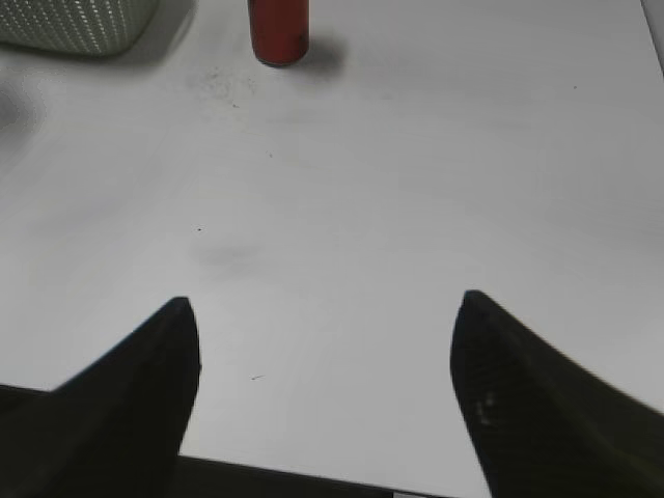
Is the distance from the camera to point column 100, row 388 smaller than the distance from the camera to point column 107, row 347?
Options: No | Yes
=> Yes
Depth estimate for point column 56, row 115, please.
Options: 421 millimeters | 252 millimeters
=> 421 millimeters
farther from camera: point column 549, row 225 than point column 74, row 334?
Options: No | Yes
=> Yes
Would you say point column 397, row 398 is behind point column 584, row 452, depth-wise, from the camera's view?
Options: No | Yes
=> Yes
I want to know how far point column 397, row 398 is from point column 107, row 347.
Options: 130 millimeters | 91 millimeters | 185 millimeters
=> 185 millimeters
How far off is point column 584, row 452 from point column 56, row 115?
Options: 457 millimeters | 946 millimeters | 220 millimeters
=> 457 millimeters
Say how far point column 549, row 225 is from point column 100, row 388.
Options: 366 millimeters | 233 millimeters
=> 366 millimeters
